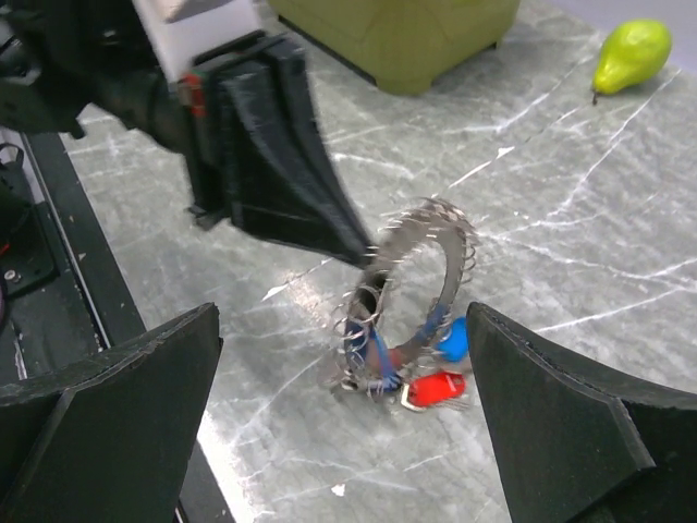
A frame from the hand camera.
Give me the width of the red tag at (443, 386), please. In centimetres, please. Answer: Somewhere near 2.1cm.
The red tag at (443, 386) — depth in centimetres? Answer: The depth is 33.8cm.
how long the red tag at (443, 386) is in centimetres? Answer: Estimated 4.8cm.
